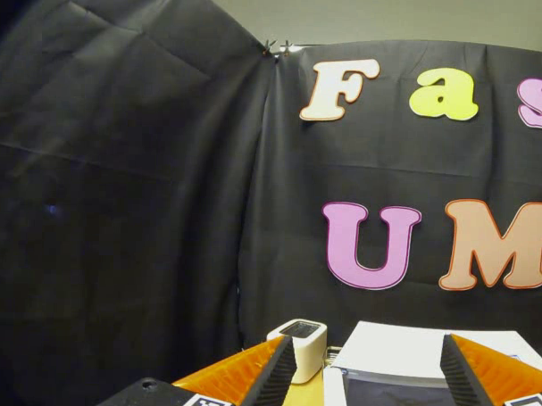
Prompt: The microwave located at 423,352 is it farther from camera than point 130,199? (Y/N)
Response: N.

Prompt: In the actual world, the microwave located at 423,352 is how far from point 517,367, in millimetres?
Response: Approx. 435 millimetres.

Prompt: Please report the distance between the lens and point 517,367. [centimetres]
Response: Approx. 7.0 centimetres.

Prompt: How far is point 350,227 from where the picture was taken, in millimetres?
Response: Approx. 824 millimetres.

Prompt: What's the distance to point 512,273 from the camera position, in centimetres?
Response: Approx. 54.9 centimetres.

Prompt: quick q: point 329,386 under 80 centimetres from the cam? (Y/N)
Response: Y.

